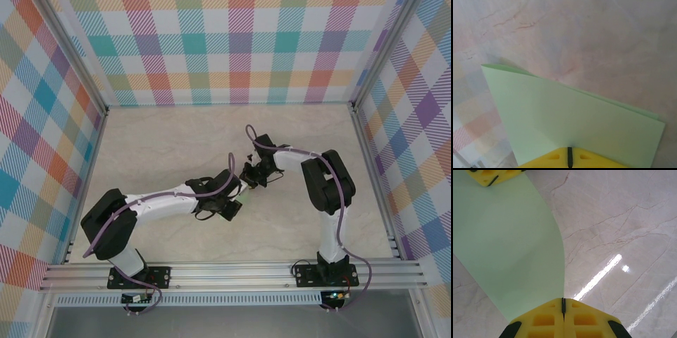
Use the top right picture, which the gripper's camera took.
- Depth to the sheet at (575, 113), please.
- 7.4 centimetres
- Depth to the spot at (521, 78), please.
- 8.7 centimetres
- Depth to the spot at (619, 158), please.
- 6.9 centimetres
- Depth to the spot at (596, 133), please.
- 7.1 centimetres
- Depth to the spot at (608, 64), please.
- 5.4 centimetres
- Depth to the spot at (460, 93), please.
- 18.2 centimetres
